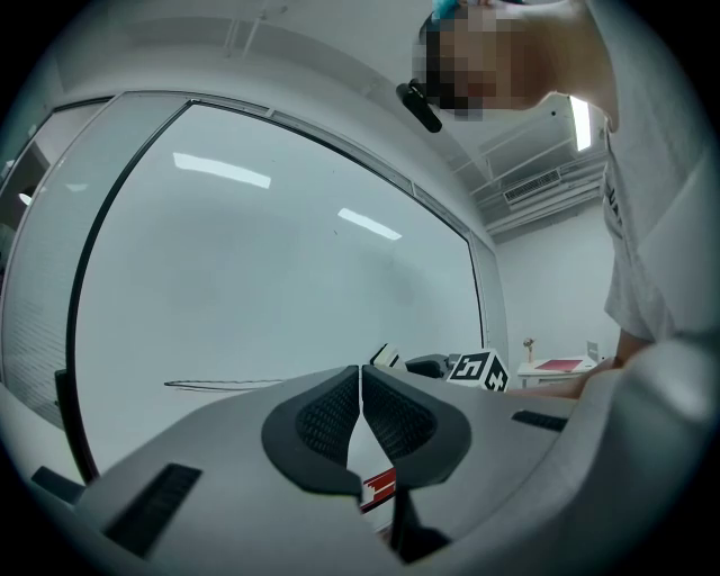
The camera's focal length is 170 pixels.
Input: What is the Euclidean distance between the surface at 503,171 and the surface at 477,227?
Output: About 44.4 inches apart.
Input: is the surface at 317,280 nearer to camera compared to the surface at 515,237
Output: yes
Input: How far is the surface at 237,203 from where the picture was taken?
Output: 8.8 inches, roughly.
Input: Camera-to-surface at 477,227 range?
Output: I'd say 80.5 inches.
